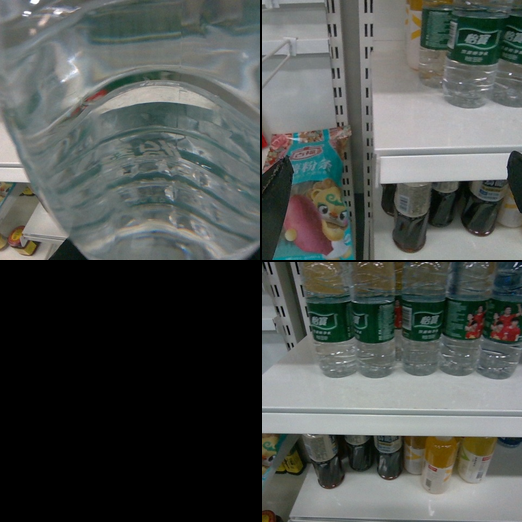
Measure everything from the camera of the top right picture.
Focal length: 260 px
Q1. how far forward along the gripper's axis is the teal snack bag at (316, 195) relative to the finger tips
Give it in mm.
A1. Around 252 mm to go.

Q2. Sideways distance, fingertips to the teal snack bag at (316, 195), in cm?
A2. 11.3 cm left or so.

